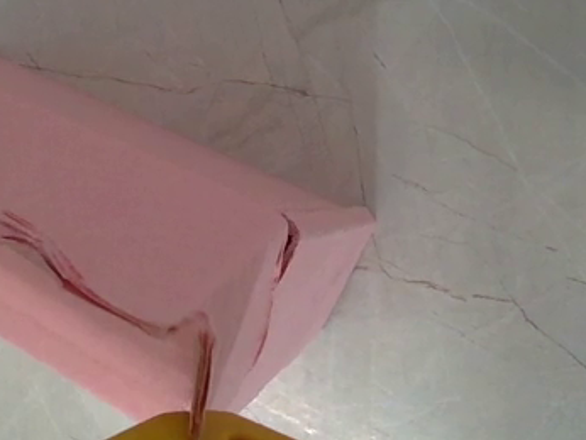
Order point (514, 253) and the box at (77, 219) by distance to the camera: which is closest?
The box at (77, 219).

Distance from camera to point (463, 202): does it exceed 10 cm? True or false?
True.

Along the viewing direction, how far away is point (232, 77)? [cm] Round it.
21 cm.

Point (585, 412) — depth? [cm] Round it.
20 cm.

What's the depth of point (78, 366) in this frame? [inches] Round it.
4 in.

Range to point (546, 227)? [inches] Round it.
8 in.

